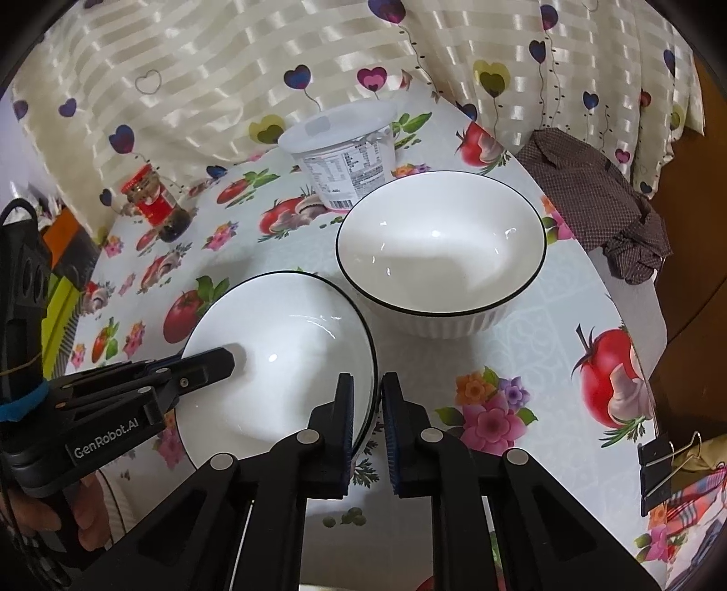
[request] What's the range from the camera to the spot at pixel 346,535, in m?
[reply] Roughly 0.123 metres.
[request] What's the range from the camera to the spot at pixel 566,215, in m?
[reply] Roughly 0.363 metres.
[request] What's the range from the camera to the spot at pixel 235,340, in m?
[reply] Roughly 0.150 metres.
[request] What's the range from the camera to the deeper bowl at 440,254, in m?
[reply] Roughly 0.193 metres.
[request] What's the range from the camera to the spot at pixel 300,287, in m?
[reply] Roughly 0.145 metres.
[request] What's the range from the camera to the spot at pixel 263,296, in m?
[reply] Roughly 0.149 metres.
